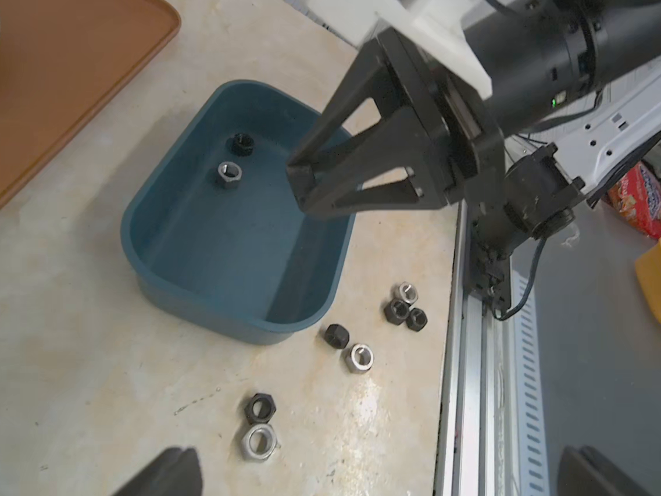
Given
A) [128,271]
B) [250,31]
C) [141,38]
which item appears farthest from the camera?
[250,31]

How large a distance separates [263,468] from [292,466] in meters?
0.023

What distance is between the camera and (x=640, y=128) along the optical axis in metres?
0.363

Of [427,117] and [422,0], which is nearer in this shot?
[422,0]

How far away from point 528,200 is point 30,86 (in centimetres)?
51.0

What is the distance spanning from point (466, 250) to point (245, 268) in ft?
0.941

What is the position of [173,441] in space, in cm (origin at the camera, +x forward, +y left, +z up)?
(28.8, 10.8, -12.6)

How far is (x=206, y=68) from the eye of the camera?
47.8 cm

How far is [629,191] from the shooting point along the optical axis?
741mm

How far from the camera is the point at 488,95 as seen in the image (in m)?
0.158

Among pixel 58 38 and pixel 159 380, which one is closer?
pixel 159 380

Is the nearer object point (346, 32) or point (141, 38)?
point (346, 32)

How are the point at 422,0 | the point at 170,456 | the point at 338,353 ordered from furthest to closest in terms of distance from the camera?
the point at 338,353
the point at 422,0
the point at 170,456

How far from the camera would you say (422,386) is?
15.24 inches

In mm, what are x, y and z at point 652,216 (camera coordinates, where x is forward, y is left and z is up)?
(752, -673, 62)

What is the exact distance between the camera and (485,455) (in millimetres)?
375

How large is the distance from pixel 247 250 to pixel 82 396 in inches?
6.33

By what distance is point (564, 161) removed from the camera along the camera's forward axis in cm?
40.1

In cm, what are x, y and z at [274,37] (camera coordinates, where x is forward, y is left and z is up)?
(56.4, 7.7, 28.3)

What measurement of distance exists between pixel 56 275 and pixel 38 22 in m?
0.263

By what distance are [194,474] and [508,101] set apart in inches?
6.94

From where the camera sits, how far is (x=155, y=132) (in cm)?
40.6

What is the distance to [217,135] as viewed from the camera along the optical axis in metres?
0.423
